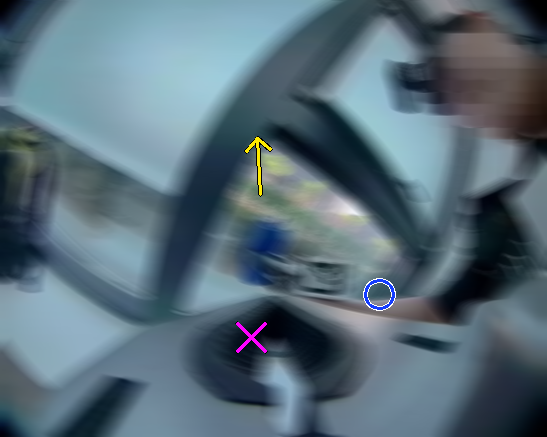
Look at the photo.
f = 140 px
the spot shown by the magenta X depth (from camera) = 73 mm
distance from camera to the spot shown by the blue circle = 624 mm
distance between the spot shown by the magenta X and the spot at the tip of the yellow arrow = 219 mm
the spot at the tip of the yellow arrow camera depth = 188 mm
